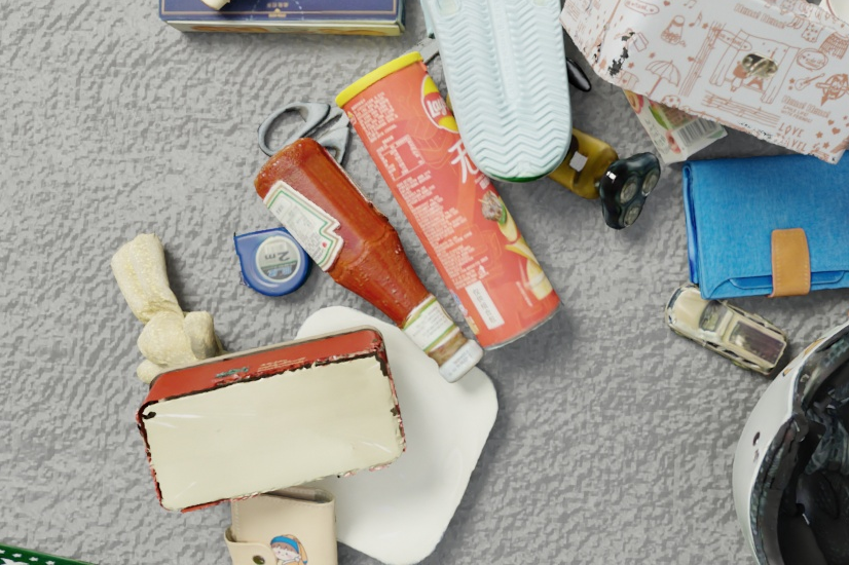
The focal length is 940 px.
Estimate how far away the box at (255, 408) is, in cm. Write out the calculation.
Edge pixels: (144, 449), (397, 392)
Physical size across the view ~ 17.5 cm
Size in the image = sqrt((397 - 144)**2 + (449 - 392)**2) = 259 px
Depth = focal length * physical size / size in the image = 940 * 17.5 / 259 = 63.5 cm
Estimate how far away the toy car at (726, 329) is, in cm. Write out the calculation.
Edge pixels: (668, 300), (782, 358)
Physical size across the view ~ 9.5 cm
Size in the image = sqrt((782 - 668)**2 + (358 - 300)**2) = 128 px
Depth = focal length * physical size / size in the image = 940 * 9.5 / 128 = 69.8 cm
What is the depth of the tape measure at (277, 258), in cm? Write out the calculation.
Edge pixels: (238, 262), (311, 262)
Physical size across the view ~ 5.6 cm
Size in the image = 311 - 238 = 73 px
Depth = focal length * physical size / size in the image = 940 * 5.6 / 73 = 72.1 cm
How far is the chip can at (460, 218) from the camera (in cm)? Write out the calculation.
Edge pixels: (374, 69), (528, 332)
Physical size across the view ~ 22.2 cm
Size in the image = sqrt((528 - 374)**2 + (332 - 69)**2) = 305 px
Depth = focal length * physical size / size in the image = 940 * 22.2 / 305 = 68.4 cm
